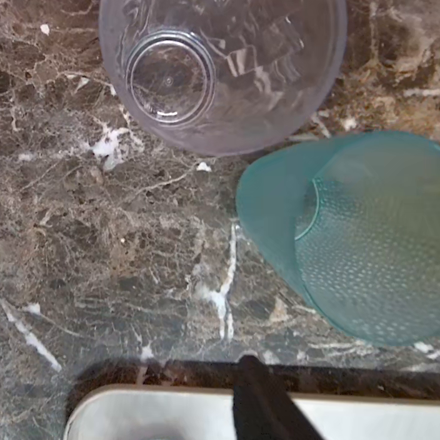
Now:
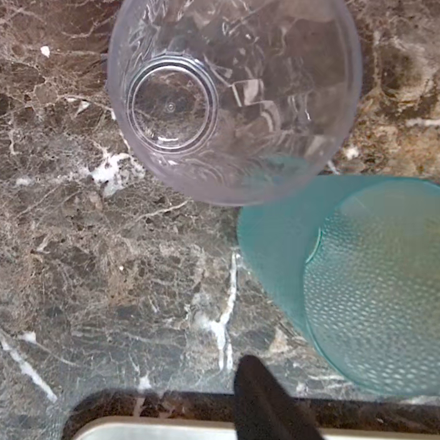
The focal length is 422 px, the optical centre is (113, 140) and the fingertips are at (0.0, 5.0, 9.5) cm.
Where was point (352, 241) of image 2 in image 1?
[349, 208]
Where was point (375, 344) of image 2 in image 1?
[370, 302]
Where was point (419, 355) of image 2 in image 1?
[412, 309]
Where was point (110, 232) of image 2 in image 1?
[111, 205]
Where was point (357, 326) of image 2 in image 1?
[353, 287]
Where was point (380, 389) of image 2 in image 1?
[374, 339]
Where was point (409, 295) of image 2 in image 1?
[404, 255]
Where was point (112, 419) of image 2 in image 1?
[115, 387]
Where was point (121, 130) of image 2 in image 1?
[121, 104]
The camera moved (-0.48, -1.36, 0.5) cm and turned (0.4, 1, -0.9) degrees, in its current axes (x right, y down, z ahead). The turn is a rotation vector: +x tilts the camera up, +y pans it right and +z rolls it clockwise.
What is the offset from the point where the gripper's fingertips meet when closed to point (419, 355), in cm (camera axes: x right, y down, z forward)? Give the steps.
In image 1: (412, 309)
Lens distortion: small
Corrected for the turn = (412, 309) rotated by (-0.4, -1, 0.9) degrees = (399, 315)
Parallax in y = 315 - 355 = -40 px
Pixels from centre = 315 - 140 = 175 px
Depth = (focal length × move down - pixels from centre × move ahead) / parallax = (422 × (-1.36) - 175 × 0.5) / (-40) = (-573.92 - 87.5) / (-40) = -661.42 / (-40) = 16.5 cm
Right of the camera ≈ 12.0 cm
Down from the camera ≈ 8.0 cm
Offset = (right, down, depth) - fingertips = (12.0, 8.0, 16.5) - (0.0, 5.0, 9.5) = (12.0, 3.0, 7.0) cm
If I closed now, would that point be between the fingertips? no
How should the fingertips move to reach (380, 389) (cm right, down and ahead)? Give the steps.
In image 1: (374, 339)
Lens distortion: small, but non-square pixels can throw off triangulation
Estimated depth ≈ 16.1 cm
Right of the camera ≈ 10.3 cm
Down from the camera ≈ 8.9 cm
Offset = (right, down, depth) - fingertips = (10.3, 8.9, 16.1) - (0.0, 5.0, 9.5) = (10.3, 3.9, 6.6) cm
If I closed now, would that point be between the fingertips? no
